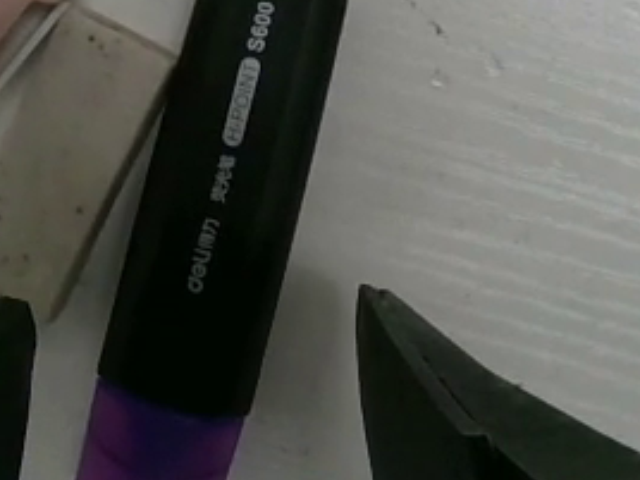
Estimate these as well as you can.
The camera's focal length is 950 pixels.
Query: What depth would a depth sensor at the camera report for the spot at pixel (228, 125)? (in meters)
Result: 0.15
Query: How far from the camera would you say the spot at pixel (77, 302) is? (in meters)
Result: 0.17
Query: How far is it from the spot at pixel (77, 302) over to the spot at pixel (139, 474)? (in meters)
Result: 0.03
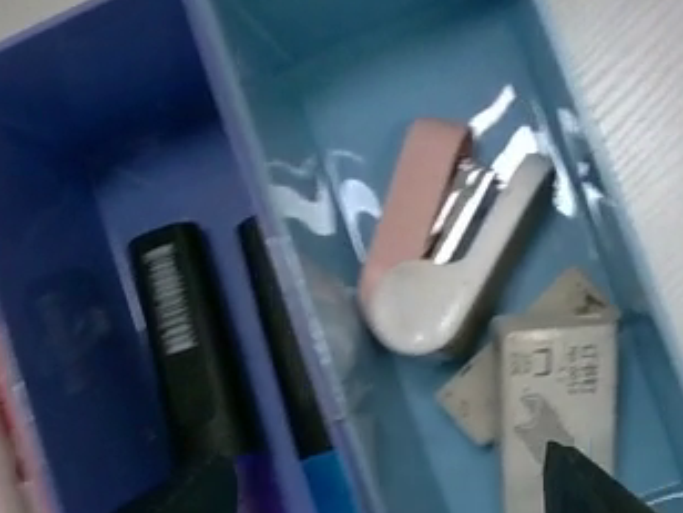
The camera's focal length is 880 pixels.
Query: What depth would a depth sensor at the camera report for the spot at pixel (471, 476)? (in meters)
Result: 0.24
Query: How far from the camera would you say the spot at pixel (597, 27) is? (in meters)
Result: 0.26
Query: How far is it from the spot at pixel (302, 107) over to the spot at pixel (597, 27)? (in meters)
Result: 0.09
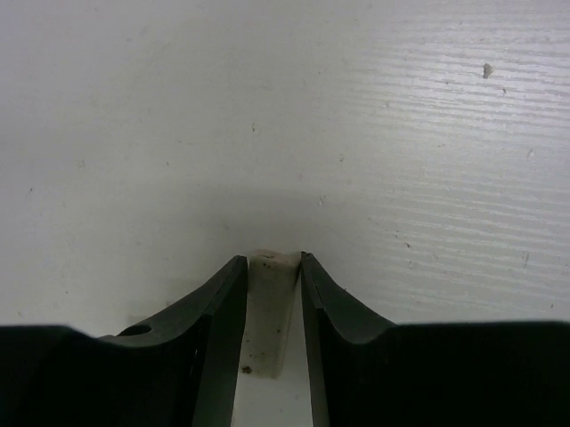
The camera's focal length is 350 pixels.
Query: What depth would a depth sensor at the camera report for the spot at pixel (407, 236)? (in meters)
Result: 0.14
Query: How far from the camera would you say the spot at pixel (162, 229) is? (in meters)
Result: 0.16
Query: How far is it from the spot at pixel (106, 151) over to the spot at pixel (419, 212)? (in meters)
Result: 0.14
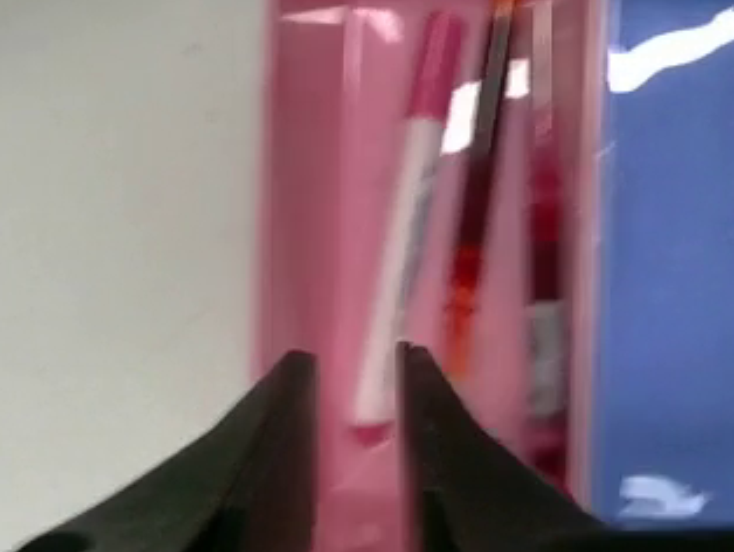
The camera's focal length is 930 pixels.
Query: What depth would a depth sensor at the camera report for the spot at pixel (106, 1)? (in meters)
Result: 0.29
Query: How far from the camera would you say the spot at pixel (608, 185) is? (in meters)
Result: 0.25
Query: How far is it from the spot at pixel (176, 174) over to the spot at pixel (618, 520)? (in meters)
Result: 0.16
